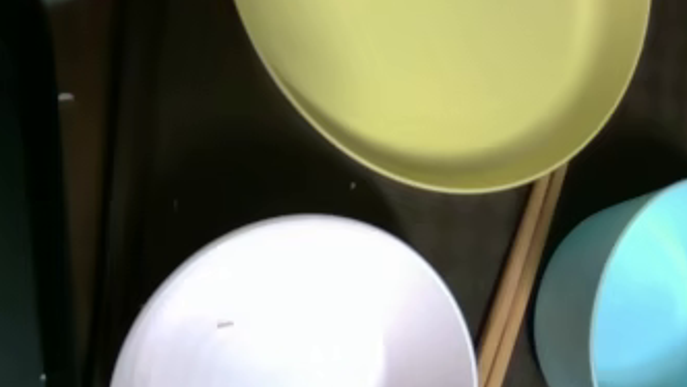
depth of point (46,261) (cm):
20.7
point (241,265) range from camera (cm):
23.1
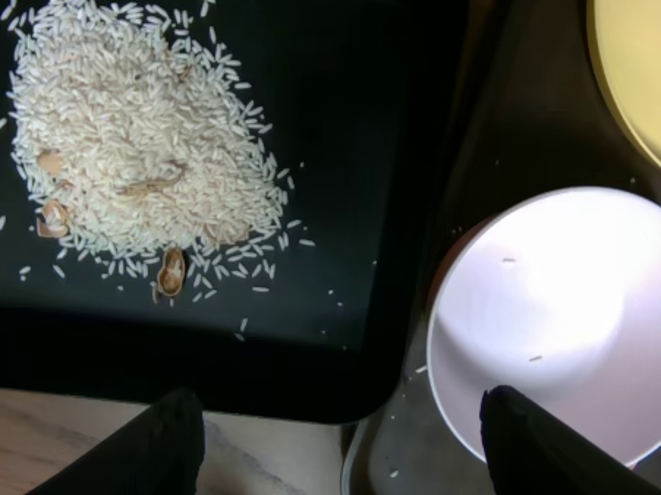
depth of point (361,261) (cm):
21.9
point (545,94) range from camera (cm):
21.2
